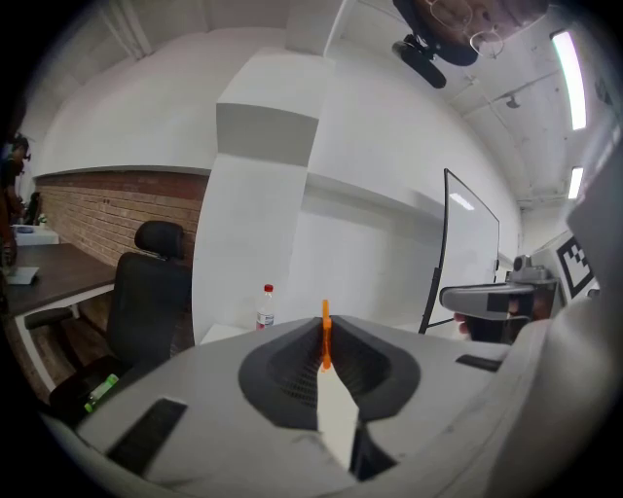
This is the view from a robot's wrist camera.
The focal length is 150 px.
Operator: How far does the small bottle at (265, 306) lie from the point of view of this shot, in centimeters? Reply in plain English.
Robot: 47.2 centimetres, roughly.
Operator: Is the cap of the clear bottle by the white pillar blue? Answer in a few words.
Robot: No, it's red.
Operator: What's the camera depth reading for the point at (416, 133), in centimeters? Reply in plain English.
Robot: Approximately 72.1 centimetres.
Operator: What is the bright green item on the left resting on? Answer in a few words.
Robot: The black office chair
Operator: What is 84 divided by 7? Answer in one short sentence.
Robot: 84 divided by 7 is 12.
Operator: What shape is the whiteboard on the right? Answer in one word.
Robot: Rectangular
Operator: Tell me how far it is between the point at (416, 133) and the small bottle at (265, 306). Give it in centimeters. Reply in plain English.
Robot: roughly 130.2 centimetres
